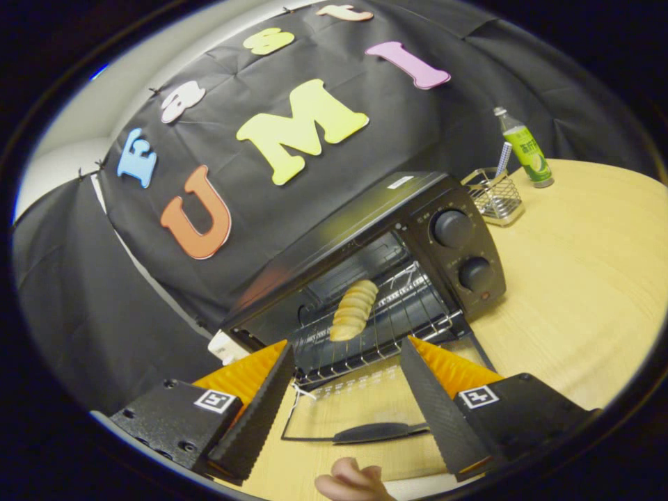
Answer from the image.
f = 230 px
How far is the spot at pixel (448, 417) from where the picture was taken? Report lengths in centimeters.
5.5 cm.
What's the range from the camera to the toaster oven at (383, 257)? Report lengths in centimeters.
41.3 cm.
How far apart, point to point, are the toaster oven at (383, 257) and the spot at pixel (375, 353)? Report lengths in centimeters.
21.9 cm.
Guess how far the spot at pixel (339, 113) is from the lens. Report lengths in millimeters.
571 mm.
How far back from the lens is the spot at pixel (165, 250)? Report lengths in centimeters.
73.6 cm.
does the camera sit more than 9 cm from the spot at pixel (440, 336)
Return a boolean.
True
